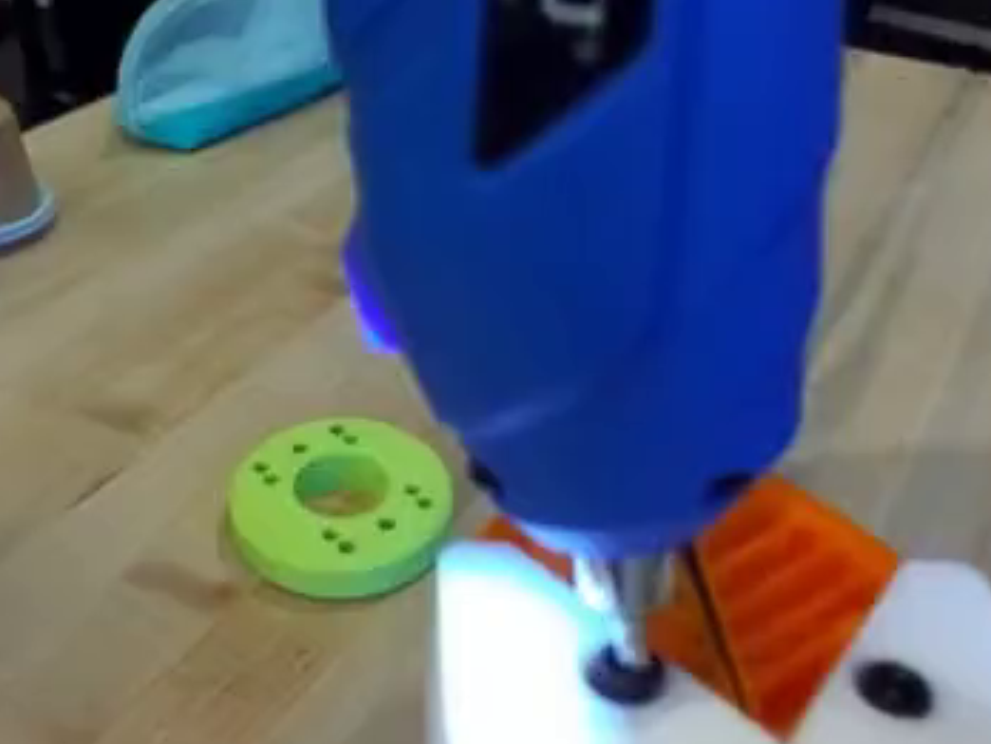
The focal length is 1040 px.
<question>Hey, how wide's the green disc (meters)? Reply in plain English.</question>
<answer>0.085 m or so.</answer>
<question>farther from camera: the blue pouch or the green disc? Reply in plain English.</question>
<answer>Probably the blue pouch.</answer>
<question>Please estimate how far the green disc located at (343, 486) lies from the blue pouch located at (229, 55). (Unit: meters) Reply in plain English.</question>
<answer>I get 0.403 m.</answer>
